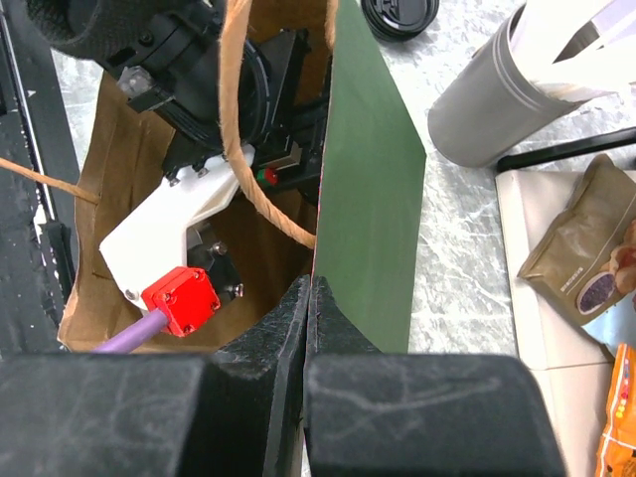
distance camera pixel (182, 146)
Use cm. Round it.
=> ~20 cm
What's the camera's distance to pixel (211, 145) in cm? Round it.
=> ~18 cm
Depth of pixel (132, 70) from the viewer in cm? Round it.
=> ~15 cm
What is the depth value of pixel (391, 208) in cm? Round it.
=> ~26 cm
